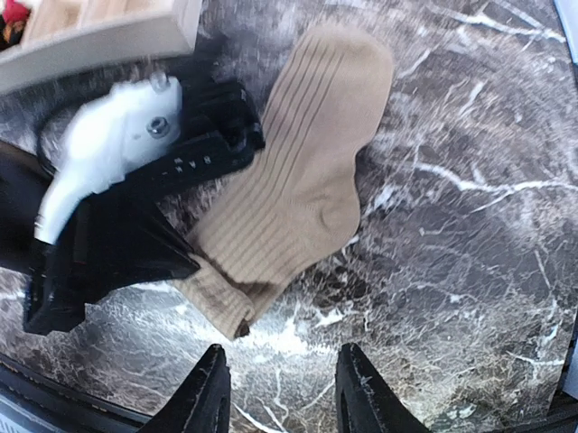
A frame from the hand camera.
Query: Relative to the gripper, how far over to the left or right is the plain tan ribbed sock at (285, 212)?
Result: 2mm to the right
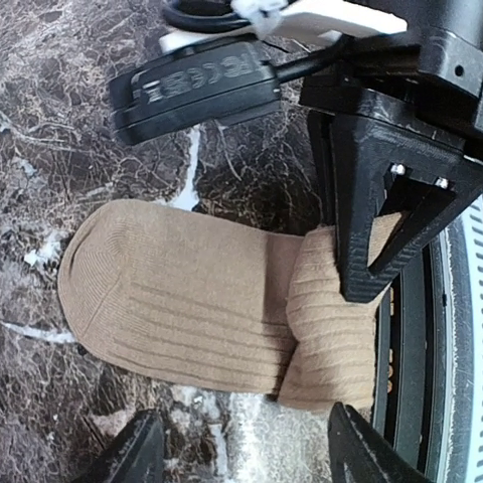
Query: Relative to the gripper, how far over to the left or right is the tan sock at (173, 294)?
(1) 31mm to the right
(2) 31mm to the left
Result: (2)
